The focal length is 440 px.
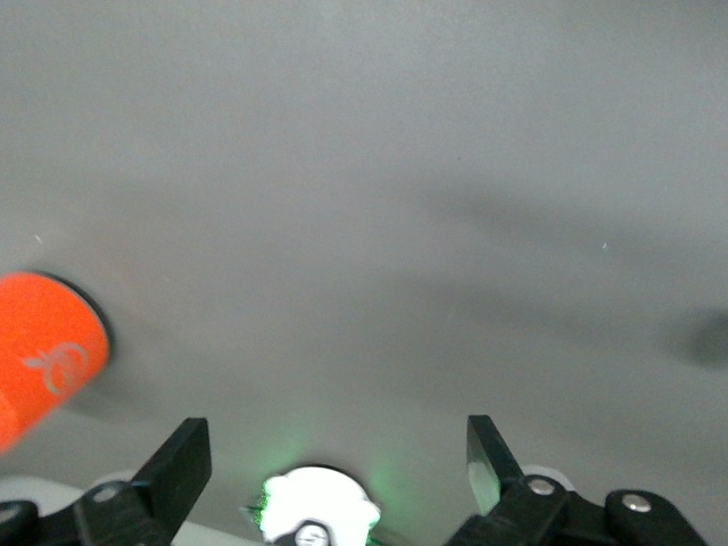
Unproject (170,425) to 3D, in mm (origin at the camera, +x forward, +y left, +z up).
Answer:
(715, 322, -242)

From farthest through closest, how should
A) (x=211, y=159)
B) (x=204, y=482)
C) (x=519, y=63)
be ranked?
(x=211, y=159)
(x=519, y=63)
(x=204, y=482)

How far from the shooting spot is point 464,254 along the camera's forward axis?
1.686ft

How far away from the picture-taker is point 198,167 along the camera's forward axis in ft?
1.699

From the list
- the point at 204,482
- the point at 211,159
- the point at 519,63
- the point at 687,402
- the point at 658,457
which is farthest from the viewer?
the point at 658,457

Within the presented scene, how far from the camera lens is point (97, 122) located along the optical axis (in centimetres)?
51.3

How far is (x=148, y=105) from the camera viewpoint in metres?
0.495

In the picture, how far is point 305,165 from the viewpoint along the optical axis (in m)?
0.497

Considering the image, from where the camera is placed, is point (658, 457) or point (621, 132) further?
point (658, 457)

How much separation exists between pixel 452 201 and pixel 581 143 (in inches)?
5.56

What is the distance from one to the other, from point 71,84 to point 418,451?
65.1 centimetres

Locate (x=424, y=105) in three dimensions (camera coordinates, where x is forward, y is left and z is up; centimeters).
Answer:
(45.1, -5.9, 17.7)

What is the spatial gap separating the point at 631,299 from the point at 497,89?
285 mm

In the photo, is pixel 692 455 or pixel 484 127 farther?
pixel 692 455

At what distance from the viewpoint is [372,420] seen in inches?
25.30

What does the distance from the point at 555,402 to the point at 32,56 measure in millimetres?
754

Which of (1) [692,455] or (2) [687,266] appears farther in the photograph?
(1) [692,455]

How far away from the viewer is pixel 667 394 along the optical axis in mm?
551

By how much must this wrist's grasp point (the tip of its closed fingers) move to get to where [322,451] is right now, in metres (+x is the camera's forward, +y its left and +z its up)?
(0.521, 0.060, -0.208)

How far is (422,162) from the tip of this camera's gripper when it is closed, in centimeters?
37.1

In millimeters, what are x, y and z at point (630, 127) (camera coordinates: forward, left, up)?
(432, -260, 148)

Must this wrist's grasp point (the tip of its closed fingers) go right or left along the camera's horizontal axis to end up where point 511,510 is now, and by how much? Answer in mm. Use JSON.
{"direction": "right", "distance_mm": 42}

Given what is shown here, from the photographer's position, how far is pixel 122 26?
1.520 ft

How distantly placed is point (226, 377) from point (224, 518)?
0.331m

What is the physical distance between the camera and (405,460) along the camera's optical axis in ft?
2.187

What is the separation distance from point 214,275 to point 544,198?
0.414 m

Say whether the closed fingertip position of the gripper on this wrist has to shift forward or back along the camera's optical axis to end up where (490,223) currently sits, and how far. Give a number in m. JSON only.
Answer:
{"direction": "forward", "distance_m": 0.329}
